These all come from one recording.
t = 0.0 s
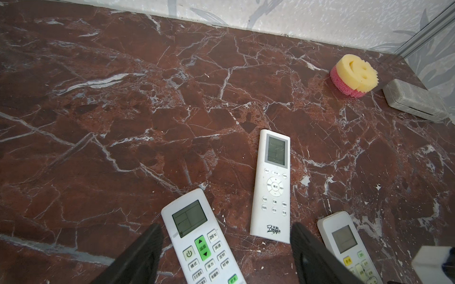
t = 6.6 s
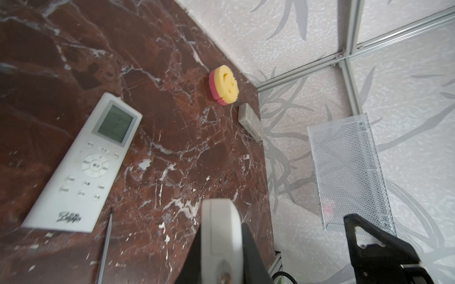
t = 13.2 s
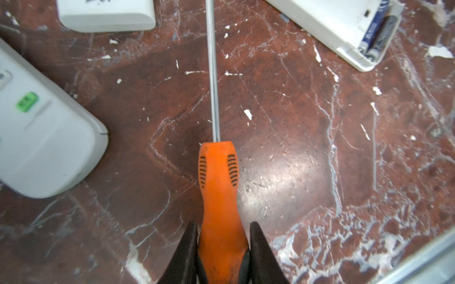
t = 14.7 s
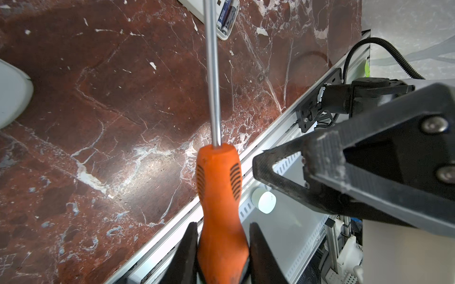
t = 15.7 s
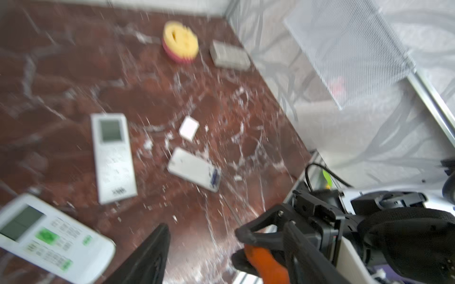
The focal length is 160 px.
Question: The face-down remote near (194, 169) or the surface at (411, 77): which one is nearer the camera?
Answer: the face-down remote near (194, 169)

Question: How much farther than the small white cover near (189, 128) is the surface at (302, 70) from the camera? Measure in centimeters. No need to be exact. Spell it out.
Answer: twenty-four centimetres

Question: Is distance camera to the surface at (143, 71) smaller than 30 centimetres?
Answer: no

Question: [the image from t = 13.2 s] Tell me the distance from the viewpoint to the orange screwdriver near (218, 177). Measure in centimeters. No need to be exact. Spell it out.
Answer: eight centimetres

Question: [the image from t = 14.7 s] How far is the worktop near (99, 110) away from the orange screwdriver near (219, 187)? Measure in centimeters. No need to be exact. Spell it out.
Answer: seventeen centimetres

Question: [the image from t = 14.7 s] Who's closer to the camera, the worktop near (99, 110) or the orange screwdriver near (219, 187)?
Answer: the orange screwdriver

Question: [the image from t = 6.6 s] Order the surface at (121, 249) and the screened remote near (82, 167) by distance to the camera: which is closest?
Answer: the screened remote near (82, 167)

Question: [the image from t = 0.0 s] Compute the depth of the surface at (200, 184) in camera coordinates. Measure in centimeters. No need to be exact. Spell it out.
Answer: twenty-three centimetres

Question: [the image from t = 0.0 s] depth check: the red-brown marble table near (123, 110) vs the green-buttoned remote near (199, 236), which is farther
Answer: the red-brown marble table

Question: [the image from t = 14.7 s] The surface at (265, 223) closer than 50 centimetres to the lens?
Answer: yes

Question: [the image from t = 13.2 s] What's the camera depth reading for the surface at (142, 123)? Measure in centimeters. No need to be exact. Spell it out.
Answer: twelve centimetres

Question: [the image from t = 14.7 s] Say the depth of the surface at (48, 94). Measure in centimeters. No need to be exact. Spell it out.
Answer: fifteen centimetres

